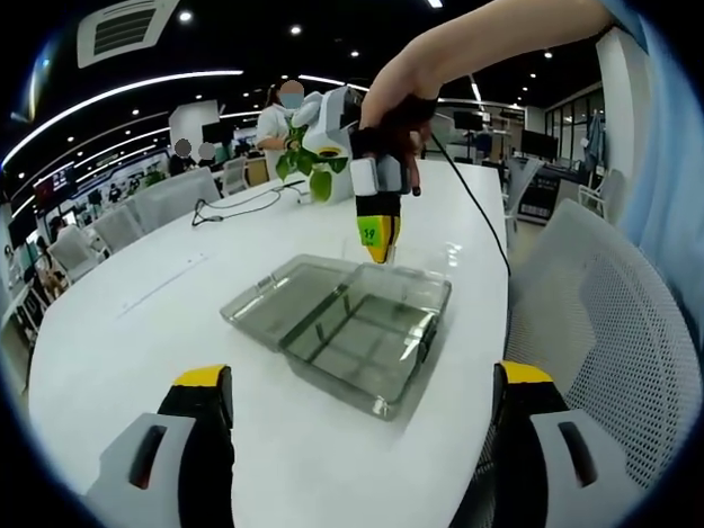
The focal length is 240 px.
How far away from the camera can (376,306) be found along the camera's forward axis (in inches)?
11.61

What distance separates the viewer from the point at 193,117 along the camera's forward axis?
3597 millimetres

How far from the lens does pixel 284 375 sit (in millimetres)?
214

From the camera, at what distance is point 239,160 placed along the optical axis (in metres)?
2.505

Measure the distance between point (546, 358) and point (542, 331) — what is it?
0.128 feet

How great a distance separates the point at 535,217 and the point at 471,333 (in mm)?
3070

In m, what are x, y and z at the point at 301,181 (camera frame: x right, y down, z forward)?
(-0.240, -0.385, 1.052)

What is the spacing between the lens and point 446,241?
0.440m

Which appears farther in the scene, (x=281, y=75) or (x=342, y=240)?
(x=281, y=75)

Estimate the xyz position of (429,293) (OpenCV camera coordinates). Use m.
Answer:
(0.090, 0.034, 0.265)

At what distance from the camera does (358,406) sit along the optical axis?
0.181 m

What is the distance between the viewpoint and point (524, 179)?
1.067 meters

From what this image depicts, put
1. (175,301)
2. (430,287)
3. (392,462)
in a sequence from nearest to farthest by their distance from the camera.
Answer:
(392,462) < (430,287) < (175,301)

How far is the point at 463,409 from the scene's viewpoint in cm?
16.4

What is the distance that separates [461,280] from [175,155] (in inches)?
156.88

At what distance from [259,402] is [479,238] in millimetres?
477

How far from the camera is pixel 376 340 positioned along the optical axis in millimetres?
247

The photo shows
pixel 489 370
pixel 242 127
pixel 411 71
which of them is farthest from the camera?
pixel 242 127

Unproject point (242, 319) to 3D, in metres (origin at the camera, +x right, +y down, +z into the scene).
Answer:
(-0.128, 0.064, 0.253)

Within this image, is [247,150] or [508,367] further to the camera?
[247,150]

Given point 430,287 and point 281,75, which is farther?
point 281,75

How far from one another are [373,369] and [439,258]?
0.243 metres

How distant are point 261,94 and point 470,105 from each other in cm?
485.1
